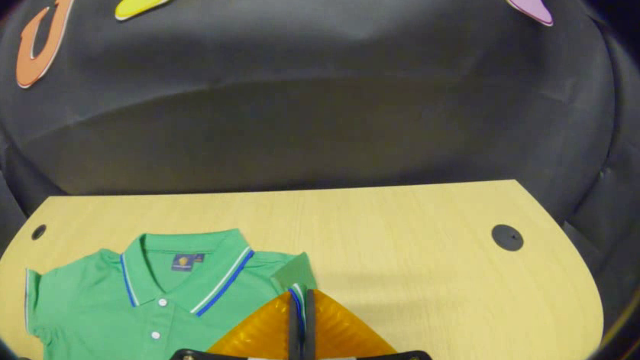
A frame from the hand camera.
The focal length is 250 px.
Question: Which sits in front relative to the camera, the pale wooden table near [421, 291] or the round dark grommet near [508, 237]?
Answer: The pale wooden table is nearer the lens.

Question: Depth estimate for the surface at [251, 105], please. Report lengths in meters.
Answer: 0.279 meters, roughly.

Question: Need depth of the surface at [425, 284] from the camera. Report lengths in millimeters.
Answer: The depth is 210 millimeters.

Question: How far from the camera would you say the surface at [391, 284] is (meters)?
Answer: Roughly 0.215 meters.

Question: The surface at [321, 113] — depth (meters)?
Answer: Close to 0.293 meters.

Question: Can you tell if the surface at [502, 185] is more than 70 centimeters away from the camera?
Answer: No

